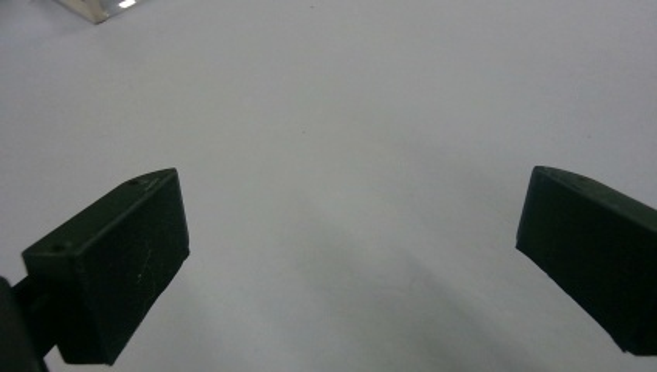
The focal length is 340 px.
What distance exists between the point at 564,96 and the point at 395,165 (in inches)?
4.05

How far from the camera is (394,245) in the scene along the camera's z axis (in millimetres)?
146

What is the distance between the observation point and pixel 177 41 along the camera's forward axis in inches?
10.73

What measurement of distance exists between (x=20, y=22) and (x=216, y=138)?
0.997 feet

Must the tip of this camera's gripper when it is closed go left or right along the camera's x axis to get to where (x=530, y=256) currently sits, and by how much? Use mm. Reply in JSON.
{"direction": "right", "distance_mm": 43}

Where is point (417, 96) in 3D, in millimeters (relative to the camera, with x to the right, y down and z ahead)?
(53, -52, 199)

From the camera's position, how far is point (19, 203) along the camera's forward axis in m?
0.187

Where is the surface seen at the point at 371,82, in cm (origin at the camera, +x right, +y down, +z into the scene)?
(2.7, -6.5, 21.2)

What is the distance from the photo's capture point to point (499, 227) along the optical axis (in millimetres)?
144

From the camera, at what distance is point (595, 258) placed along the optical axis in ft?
0.228

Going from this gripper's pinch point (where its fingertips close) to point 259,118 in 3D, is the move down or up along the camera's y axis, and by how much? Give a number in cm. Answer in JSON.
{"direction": "up", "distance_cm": 4.7}

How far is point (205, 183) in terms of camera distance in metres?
0.179

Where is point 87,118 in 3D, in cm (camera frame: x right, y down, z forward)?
(-16.2, -4.5, 22.6)

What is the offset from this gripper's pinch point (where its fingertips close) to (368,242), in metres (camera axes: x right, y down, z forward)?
(0.009, 0.018, 0.036)

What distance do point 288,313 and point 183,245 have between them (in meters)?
0.063

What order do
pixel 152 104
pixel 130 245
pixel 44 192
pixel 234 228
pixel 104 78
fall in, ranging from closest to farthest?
pixel 130 245 < pixel 234 228 < pixel 44 192 < pixel 152 104 < pixel 104 78

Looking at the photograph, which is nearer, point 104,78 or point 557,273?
point 557,273

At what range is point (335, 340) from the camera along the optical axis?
0.126 m

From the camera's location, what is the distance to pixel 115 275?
0.063 meters

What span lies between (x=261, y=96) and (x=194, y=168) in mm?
64

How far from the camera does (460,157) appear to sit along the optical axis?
0.169m

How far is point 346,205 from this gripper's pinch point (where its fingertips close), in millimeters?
49

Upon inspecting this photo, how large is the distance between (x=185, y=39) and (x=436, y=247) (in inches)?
9.96

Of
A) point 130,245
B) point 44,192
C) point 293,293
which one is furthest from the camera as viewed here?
point 44,192

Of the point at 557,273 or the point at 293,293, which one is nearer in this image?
the point at 557,273

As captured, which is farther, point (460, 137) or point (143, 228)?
point (460, 137)

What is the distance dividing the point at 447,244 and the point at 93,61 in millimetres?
299
